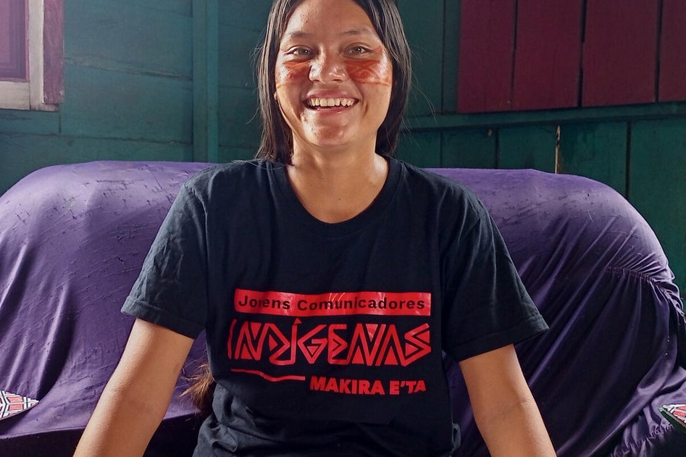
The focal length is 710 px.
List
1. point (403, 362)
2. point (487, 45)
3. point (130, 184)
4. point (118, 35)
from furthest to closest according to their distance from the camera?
point (487, 45) → point (118, 35) → point (130, 184) → point (403, 362)

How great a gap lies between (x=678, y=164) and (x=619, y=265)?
1.55 m

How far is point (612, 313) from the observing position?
4.37 feet

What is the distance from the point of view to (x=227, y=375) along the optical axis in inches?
36.9

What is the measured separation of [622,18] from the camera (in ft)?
9.08

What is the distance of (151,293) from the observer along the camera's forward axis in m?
0.87

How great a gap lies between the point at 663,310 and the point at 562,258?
0.20 meters

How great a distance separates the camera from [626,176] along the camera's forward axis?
2.82 meters

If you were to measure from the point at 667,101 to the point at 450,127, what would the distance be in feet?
3.05

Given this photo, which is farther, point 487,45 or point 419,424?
point 487,45

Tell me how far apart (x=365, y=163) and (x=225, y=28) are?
2.17 meters

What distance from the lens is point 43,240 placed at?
4.77 feet

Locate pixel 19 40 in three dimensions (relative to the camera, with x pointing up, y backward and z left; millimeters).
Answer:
(570, -2105, 979)

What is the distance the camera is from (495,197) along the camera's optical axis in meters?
1.45

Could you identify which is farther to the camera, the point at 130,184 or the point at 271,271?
the point at 130,184

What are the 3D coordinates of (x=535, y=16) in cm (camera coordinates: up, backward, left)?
(89, -297, -80)

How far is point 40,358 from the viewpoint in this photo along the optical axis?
53.5 inches

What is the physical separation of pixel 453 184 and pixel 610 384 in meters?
0.56

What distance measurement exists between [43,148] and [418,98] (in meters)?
1.79

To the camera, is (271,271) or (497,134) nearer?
(271,271)

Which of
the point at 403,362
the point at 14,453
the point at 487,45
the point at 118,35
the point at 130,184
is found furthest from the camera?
the point at 487,45

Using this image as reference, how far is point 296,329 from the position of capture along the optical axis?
910mm

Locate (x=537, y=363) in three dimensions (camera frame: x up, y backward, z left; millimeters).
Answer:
(-254, -1335, -364)
